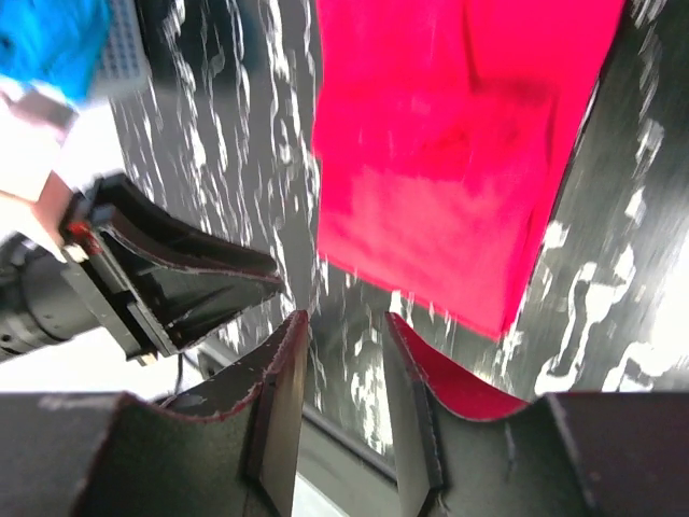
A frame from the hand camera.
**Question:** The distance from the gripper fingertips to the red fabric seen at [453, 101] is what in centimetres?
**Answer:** 17.3 cm

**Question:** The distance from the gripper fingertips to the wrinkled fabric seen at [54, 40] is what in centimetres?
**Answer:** 43.6 cm

